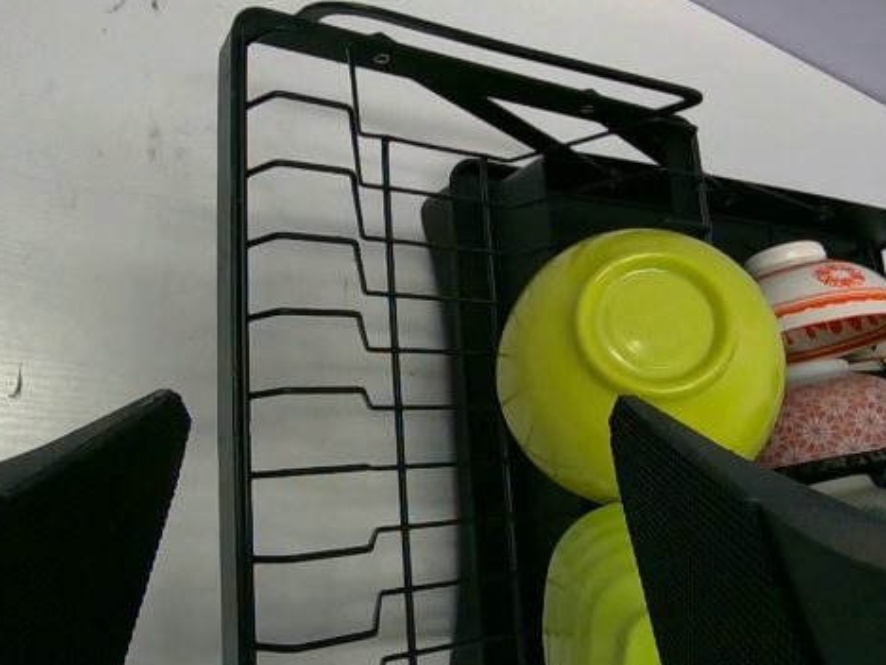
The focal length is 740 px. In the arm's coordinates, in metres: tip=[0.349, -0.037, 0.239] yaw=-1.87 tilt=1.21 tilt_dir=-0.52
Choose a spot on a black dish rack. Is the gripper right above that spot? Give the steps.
Black dish rack: pixel (499, 210)
Where the gripper would land: (165, 470)
Gap right in the image ≈ 0.134 m
Gap up in the image ≈ 0.130 m
Image right, in the arm's axes = (cos(yaw), sin(yaw)) = (cos(-1.87), sin(-1.87)) = (-0.295, -0.956)
Image up, in the arm's axes = (-sin(yaw), cos(yaw)) = (0.956, -0.295)
Move = gap right × image right + gap up × image up = 0.134 × (-0.295, -0.956) + 0.130 × (0.956, -0.295) = (0.085, -0.166) m
Goal = tip + move = (0.349, -0.037) + (0.085, -0.166) = (0.434, -0.203) m
Distance to move = √(0.085² + (-0.166)²) = 0.186 m
Lined up (within 0.02 m)? 0.186 ≥ 0.02, so no
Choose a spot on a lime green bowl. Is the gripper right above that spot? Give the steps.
Lime green bowl: pixel (647, 314)
Where the gripper would land: (165, 470)
Gap right in the image ≈ 0.115 m
Gap up in the image ≈ 0.047 m
Image right, in the arm's axes = (cos(yaw), sin(yaw)) = (cos(-1.87), sin(-1.87)) = (-0.295, -0.956)
Image up, in the arm's axes = (-sin(yaw), cos(yaw)) = (0.956, -0.295)
Move = gap right × image right + gap up × image up = 0.115 × (-0.295, -0.956) + 0.047 × (0.956, -0.295) = (0.011, -0.124) m
Goal = tip + move = (0.349, -0.037) + (0.011, -0.124) = (0.360, -0.161) m
Distance to move = √(0.011² + (-0.124)²) = 0.124 m
Lined up (within 0.02 m)? 0.124 ≥ 0.02, so no
